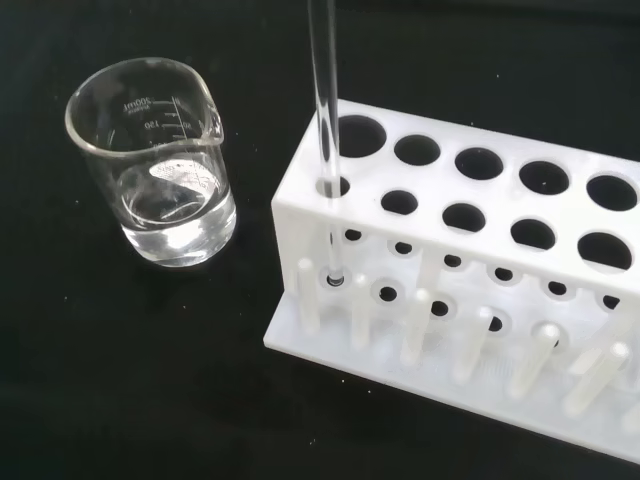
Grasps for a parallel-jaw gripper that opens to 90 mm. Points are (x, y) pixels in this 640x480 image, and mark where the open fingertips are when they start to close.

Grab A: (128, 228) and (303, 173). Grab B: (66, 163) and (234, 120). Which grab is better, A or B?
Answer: B

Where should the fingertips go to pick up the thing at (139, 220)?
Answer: [[65, 175], [237, 121]]

